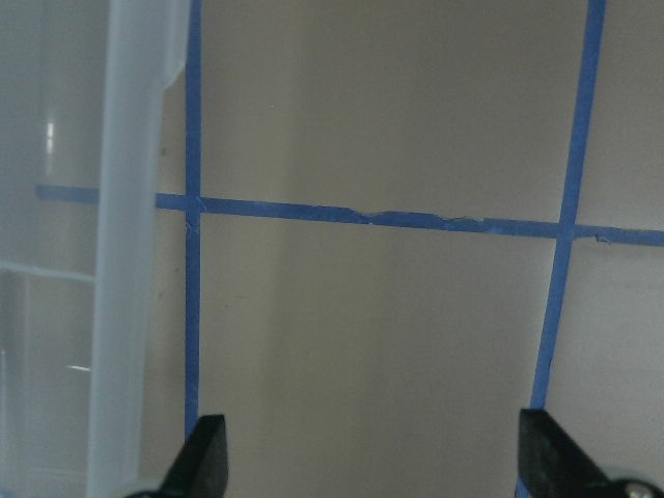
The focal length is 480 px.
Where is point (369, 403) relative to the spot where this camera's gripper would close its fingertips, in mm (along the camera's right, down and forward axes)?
(13, 49, 173)

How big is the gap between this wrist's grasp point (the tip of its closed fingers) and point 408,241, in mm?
166

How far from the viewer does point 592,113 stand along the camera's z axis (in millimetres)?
288

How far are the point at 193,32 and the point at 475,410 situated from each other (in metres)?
0.305

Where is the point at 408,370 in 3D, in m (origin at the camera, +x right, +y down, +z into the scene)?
(0.050, 0.083, 0.327)

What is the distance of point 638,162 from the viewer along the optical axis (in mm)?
291

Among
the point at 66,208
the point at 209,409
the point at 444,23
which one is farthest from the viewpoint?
the point at 209,409

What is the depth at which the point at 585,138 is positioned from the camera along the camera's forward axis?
29.1 centimetres

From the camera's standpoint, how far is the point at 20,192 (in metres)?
0.319

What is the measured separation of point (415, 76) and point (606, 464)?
0.291 m

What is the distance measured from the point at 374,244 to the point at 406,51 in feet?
0.389

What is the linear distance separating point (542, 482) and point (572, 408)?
226 mm

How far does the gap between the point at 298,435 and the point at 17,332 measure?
21.1 cm

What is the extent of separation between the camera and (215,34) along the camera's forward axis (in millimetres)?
293

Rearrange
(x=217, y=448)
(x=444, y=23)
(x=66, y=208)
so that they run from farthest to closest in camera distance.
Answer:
(x=66, y=208) → (x=444, y=23) → (x=217, y=448)

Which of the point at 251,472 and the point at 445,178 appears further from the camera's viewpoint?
the point at 251,472

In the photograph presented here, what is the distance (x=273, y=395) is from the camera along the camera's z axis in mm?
337

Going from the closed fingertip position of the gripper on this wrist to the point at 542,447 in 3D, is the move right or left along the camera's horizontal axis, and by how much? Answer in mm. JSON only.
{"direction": "right", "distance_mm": 44}

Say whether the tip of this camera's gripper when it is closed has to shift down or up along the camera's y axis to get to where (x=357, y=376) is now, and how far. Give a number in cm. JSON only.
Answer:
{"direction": "down", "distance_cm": 2.9}

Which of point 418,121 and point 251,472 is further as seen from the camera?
point 251,472

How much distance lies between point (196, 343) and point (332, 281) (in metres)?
0.105

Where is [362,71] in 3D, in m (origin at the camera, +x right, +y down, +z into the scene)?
(0.017, -0.108, 0.292)

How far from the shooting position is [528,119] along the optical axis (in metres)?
0.291

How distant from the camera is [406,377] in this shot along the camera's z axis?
328 millimetres

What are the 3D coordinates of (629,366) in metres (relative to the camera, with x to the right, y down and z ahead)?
(0.194, 0.077, 0.316)

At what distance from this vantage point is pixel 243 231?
1.035ft

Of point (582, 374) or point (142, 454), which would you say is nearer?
point (582, 374)
